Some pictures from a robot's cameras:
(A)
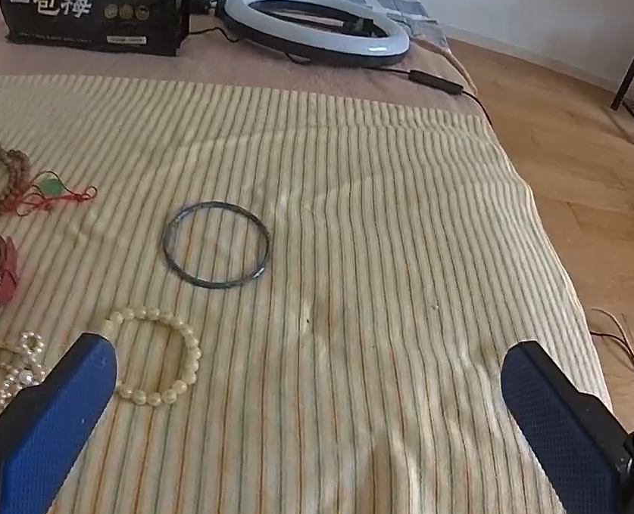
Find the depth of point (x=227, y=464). 208 mm
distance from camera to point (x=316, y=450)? 221 mm
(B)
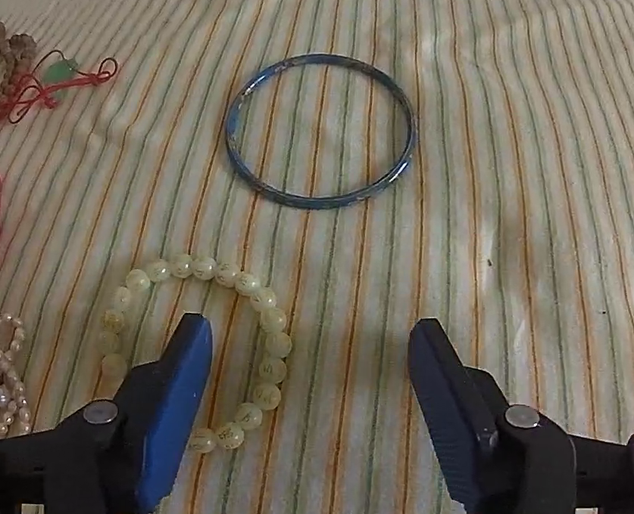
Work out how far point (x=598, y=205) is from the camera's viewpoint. 145 mm
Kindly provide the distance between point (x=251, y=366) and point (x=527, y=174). 113 mm
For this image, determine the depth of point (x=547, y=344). 127 mm
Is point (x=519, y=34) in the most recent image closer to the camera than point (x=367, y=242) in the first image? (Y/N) Y
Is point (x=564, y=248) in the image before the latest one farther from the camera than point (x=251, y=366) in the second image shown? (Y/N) Y
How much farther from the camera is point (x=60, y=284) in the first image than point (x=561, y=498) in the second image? 193 mm
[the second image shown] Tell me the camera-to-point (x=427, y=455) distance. 116 mm
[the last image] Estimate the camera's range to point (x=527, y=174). 152 mm
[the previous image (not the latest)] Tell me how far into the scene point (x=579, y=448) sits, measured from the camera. 72 mm
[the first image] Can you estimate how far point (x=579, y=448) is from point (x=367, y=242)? 260 mm
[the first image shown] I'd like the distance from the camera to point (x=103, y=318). 245 mm
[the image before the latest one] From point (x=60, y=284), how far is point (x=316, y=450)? 175 mm
